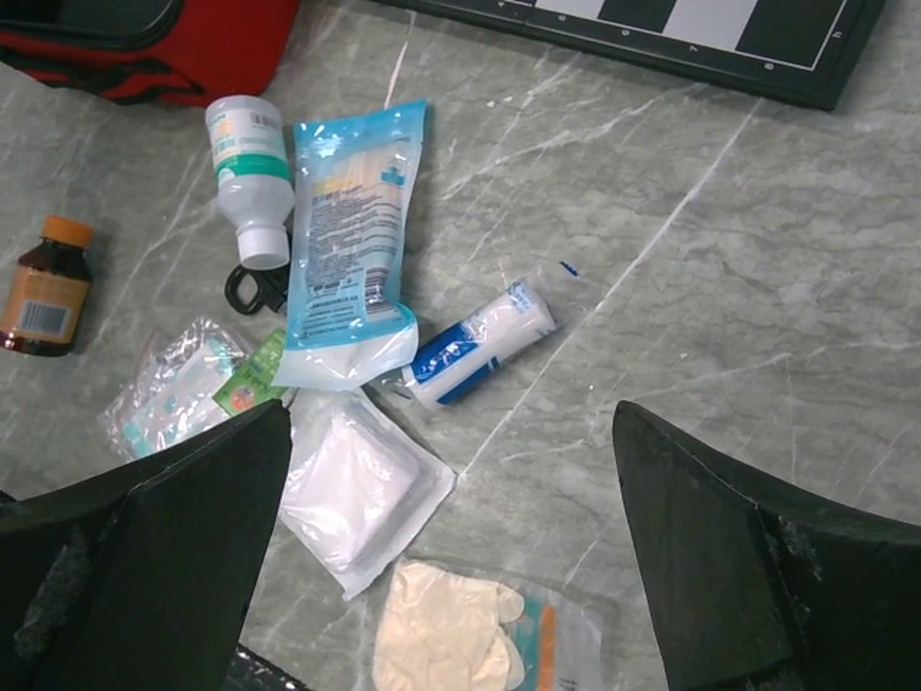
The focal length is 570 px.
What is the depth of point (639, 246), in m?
0.29
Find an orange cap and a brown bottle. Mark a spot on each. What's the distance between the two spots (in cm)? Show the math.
Orange cap: at (59, 229), depth ≈ 39.9 cm
Brown bottle: at (52, 277), depth ≈ 39.5 cm
Offset in the image plane ≈ 3.4 cm
Depth offset = 39.9 - 39.5 = 0.4 cm
Total distance = sqrt(offset in the image plane^2 + depth offset^2) = sqrt(3.4^2 + 0.4^2) = 3.4 cm
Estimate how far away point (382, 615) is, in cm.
32.2
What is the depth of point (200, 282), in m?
0.39
